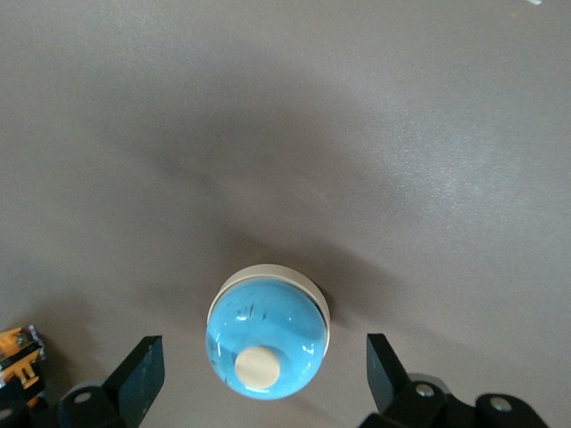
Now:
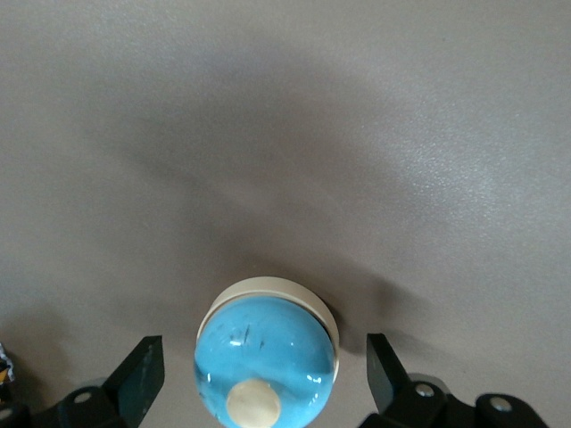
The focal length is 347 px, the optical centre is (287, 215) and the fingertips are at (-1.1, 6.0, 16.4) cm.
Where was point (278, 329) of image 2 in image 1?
[277, 306]
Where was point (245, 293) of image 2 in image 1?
[249, 277]
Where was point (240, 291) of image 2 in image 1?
[245, 275]
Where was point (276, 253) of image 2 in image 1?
[275, 243]
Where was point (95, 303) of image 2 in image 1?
[116, 289]
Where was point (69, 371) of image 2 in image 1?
[93, 350]
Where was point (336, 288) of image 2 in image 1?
[327, 273]
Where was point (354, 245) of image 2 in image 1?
[342, 236]
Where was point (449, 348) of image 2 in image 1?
[424, 324]
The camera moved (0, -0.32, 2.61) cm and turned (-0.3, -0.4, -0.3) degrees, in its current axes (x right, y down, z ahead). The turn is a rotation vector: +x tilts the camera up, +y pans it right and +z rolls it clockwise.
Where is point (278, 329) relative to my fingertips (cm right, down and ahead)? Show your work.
In image 1: (277, 306)
Lens distortion: small
With the camera's turn undone = (277, 306) rotated by (0.3, 0.4, 0.3) degrees = (279, 304)
Parallax in y = 304 − 329 = -25 px
Pixels from centre = 304 − 215 = 89 px
Depth = (focal length × move down − pixels from centre × move ahead) / parallax = (347 × (-0.32) − 89 × 2.61) / (-25) = (-111.04 − 232.29) / (-25) = -343.33 / (-25) = 13.7 cm
Right of the camera = (x − centre x) × depth / focal length = (278 − 287) × 13.7 / 347 = -0.4 cm
Down from the camera = (y − centre y) × depth / focal length = (329 − 215) × 13.7 / 347 = 4.5 cm
From the fingertips = (right, down, depth) − fingertips = (-0.4, 4.5, 13.7) − (-1.1, 6.0, 16.4) = (0.7, -1.5, -2.7) cm
Between the fingers? maybe
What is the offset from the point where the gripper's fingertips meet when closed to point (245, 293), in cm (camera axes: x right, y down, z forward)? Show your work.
In image 1: (249, 277)
Lens distortion: small, but the point shifts too little to triangulate reliably
Estimated depth ≈ 14.7 cm
Right of the camera = (x − centre x) × depth / focal length = (245 − 287) × 14.7 / 347 = -1.8 cm
Down from the camera = (y − centre y) × depth / focal length = (293 − 215) × 14.7 / 347 = 3.3 cm
From the fingertips = (right, down, depth) − fingertips = (-1.8, 3.3, 14.7) − (-1.1, 6.0, 16.4) = (-0.7, -2.7, -1.7) cm
Between the fingers? no
